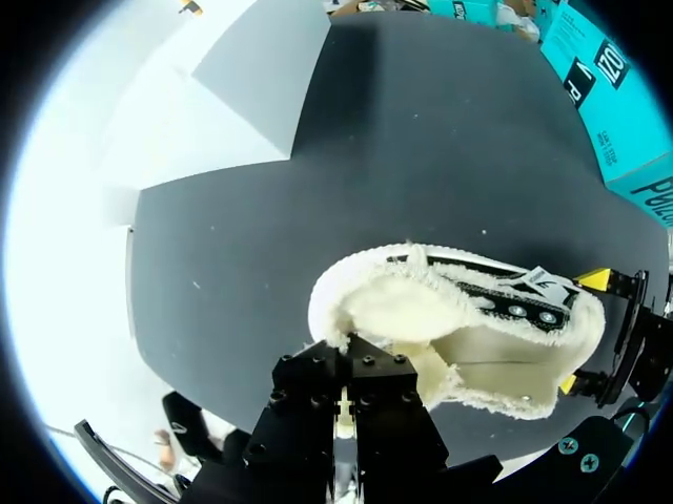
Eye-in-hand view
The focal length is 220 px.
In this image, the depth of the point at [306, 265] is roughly 0.201 meters.
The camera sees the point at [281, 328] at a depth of 0.205 meters.
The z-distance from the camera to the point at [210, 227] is 0.233 meters.
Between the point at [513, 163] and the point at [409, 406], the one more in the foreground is the point at [409, 406].
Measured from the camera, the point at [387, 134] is 0.188 meters away.
